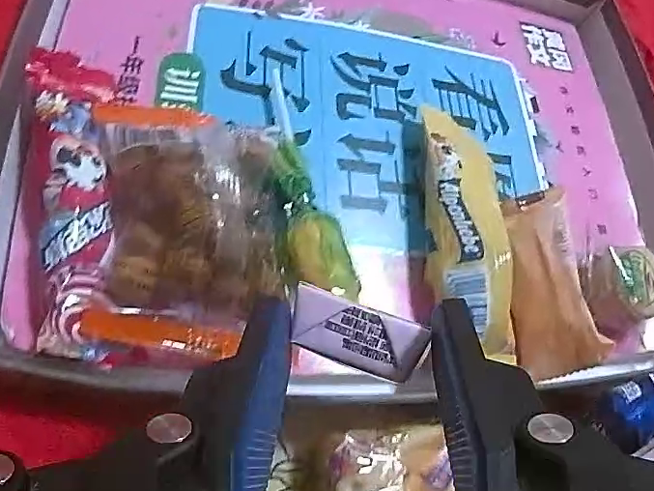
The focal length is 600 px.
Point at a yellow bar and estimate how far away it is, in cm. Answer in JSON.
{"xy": [462, 235], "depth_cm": 21.8}
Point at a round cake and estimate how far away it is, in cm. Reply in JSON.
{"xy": [636, 278], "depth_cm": 23.5}
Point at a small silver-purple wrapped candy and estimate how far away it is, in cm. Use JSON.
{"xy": [355, 333], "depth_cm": 12.5}
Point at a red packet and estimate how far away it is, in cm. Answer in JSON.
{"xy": [66, 216], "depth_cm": 16.7}
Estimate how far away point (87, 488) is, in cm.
6.5
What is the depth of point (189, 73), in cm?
23.7
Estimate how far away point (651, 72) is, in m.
0.359
